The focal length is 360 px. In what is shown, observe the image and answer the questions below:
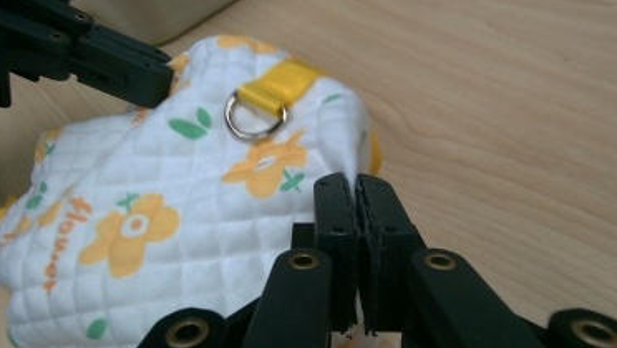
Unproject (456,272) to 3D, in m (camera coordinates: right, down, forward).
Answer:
(0.027, 0.018, 0.065)

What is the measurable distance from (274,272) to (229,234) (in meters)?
0.032

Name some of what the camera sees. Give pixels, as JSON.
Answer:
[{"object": "small silver metal ring", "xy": [252, 116]}]

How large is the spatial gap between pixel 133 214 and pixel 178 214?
1.5 cm

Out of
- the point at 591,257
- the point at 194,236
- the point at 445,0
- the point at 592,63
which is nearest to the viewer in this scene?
the point at 194,236

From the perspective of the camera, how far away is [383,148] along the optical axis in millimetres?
194

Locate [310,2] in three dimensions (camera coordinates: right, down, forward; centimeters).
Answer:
(0.2, -14.6, 30.9)

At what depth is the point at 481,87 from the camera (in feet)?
0.676

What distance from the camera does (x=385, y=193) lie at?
3.51 inches

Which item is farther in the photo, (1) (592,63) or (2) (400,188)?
(1) (592,63)

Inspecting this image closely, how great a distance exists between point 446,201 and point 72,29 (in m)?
0.187

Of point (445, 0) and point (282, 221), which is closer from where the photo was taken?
point (282, 221)

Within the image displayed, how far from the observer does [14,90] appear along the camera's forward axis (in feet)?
1.063

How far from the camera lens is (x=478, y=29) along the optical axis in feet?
0.782

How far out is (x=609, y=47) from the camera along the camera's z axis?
0.667ft

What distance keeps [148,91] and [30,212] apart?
7.0 centimetres

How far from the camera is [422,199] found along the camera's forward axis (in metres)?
0.170

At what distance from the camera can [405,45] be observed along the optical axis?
0.804 ft
